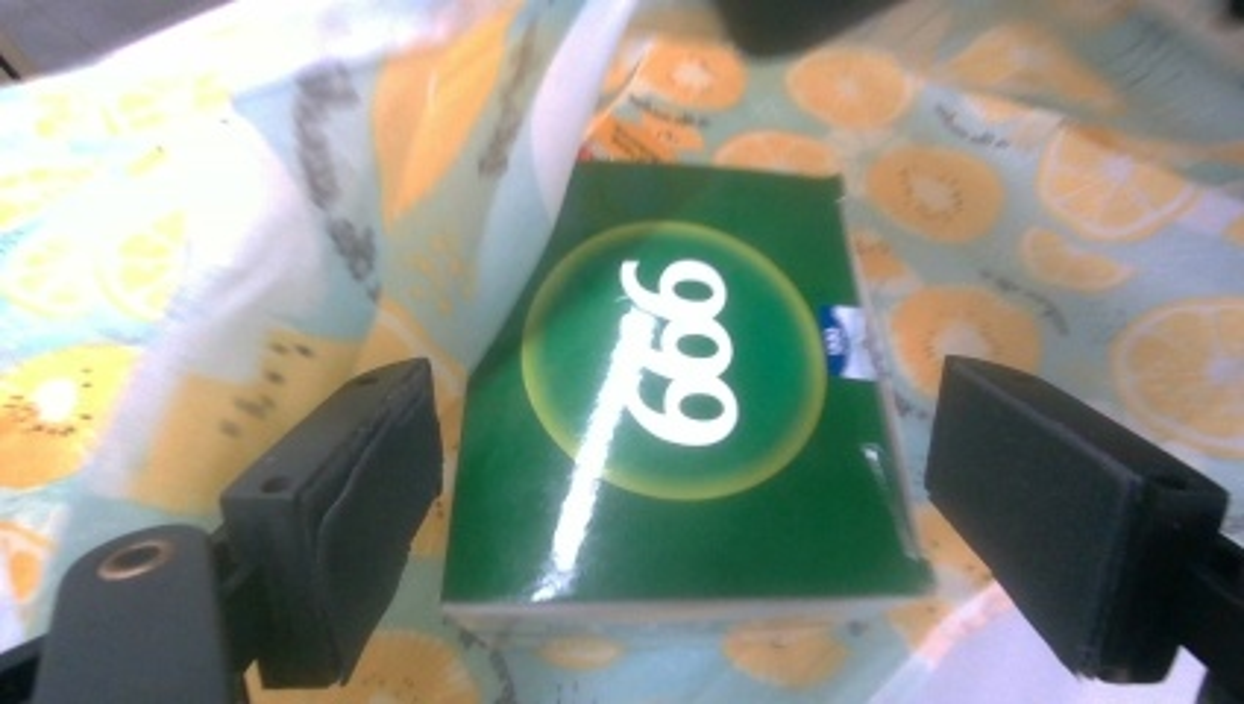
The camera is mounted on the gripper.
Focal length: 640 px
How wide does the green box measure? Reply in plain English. A gripper closing on the green box needs an opening of about 6.0 cm.
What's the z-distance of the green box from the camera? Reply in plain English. The scene depth at the green box is 8.5 cm.
